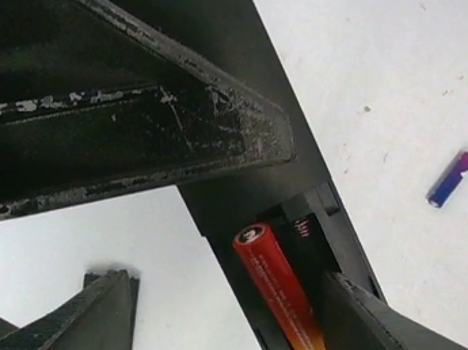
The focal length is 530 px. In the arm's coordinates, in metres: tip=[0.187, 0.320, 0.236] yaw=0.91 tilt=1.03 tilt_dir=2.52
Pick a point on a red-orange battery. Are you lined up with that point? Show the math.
Red-orange battery: pixel (257, 246)
Going straight down, the gripper lands at: (224, 283)
Offset right in the image ≈ 0.010 m
Offset up in the image ≈ 0.009 m
Image right, in the arm's axes = (cos(yaw), sin(yaw)) = (cos(0.91), sin(0.91)) = (0.614, 0.790)
Image up, in the arm's axes = (-sin(yaw), cos(yaw)) = (-0.790, 0.614)
Move = offset right × image right + offset up × image up = 0.010 × (0.614, 0.790) + 0.009 × (-0.790, 0.614) = (-0.001, 0.013) m
Target = tip + move = (0.187, 0.320) + (-0.001, 0.013) = (0.186, 0.333) m
Distance to move = √((-0.001)² + 0.013²) = 0.013 m
Lined up (within 0.02 m)? 0.013 < 0.02, so yes
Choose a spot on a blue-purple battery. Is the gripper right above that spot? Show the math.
Blue-purple battery: pixel (464, 159)
Going straight down, the gripper lands at: (224, 283)
Offset right in the image ≈ 0.149 m
Offset up in the image ≈ 0.090 m
Image right, in the arm's axes = (cos(yaw), sin(yaw)) = (cos(0.91), sin(0.91)) = (0.614, 0.790)
Image up, in the arm's axes = (-sin(yaw), cos(yaw)) = (-0.790, 0.614)
Move = offset right × image right + offset up × image up = 0.149 × (0.614, 0.790) + 0.090 × (-0.790, 0.614) = (0.020, 0.173) m
Target = tip + move = (0.187, 0.320) + (0.020, 0.173) = (0.207, 0.493) m
Distance to move = √(0.020² + 0.173²) = 0.174 m
Lined up (within 0.02 m)? 0.174 ≥ 0.02, so no
